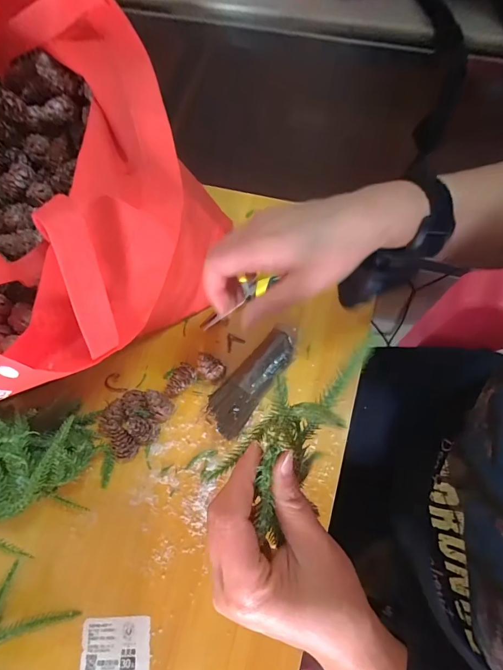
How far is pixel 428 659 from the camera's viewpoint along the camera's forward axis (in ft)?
1.046

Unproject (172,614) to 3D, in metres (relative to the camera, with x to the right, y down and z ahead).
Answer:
(-0.069, 0.244, 0.298)

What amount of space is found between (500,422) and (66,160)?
1.432ft

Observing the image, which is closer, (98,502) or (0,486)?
(0,486)

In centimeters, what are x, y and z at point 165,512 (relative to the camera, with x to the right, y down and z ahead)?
(-8.1, 16.8, 33.5)

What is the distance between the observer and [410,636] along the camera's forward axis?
334 mm

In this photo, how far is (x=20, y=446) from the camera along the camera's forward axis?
11.83 inches

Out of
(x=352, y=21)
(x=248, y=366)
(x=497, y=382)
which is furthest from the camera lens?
(x=352, y=21)

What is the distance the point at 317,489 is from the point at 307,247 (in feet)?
0.723

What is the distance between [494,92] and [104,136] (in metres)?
0.487

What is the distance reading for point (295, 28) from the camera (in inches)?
21.41

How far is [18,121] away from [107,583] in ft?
1.437

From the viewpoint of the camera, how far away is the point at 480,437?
0.227 meters

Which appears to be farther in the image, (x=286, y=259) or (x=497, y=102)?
(x=497, y=102)

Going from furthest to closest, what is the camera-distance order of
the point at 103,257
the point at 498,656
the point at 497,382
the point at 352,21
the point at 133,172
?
the point at 352,21
the point at 133,172
the point at 103,257
the point at 497,382
the point at 498,656

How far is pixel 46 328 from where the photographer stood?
0.877ft

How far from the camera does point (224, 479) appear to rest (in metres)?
0.347

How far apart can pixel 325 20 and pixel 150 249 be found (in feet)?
1.382

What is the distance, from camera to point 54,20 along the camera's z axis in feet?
1.228

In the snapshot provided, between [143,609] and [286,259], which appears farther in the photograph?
[143,609]

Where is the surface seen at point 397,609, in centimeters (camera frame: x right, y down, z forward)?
(14.7, 27.9, 34.8)

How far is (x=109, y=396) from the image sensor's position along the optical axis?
389 mm

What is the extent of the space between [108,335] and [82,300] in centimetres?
3.3
